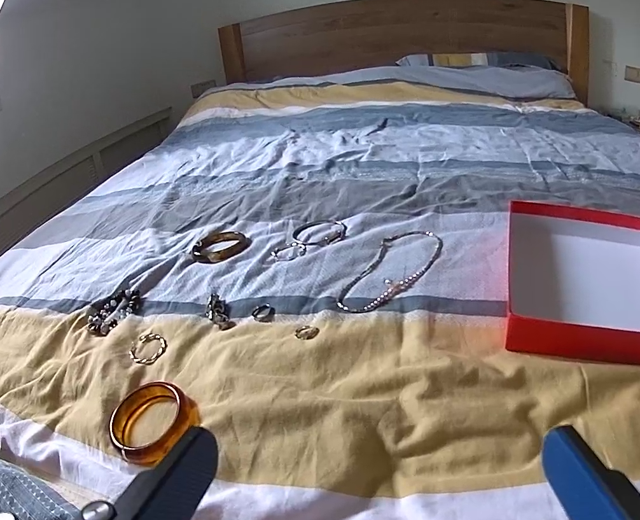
The 3D distance between the spot at x=232, y=57 and the spot at x=497, y=230 comes to one hundred ninety-three centimetres.
Looking through the camera, the spot at x=170, y=175 is about ninety-three centimetres away.
The distance from the spot at x=273, y=70 to the spot at x=331, y=70 is thirty-one centimetres.
A string stretched from the spot at x=602, y=370 to the spot at x=170, y=175 would measure ninety-six centimetres.
Measured from the camera, the closer of the spot at x=232, y=57 and the spot at x=497, y=230 is the spot at x=497, y=230.
From the lens, the spot at x=278, y=128 is about one hundred eighteen centimetres away.
